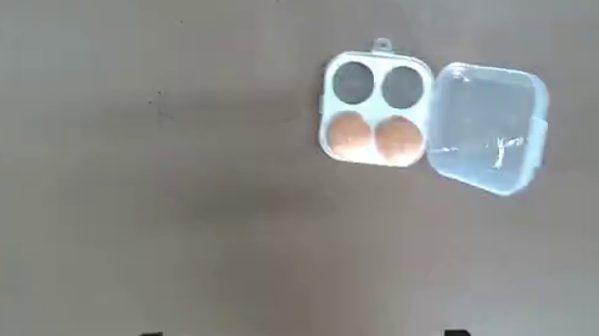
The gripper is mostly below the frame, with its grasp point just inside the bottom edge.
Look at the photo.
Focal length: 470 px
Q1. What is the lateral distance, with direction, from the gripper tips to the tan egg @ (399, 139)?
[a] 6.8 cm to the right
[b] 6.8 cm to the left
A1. a

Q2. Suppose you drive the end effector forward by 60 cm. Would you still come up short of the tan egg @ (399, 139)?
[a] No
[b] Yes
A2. a

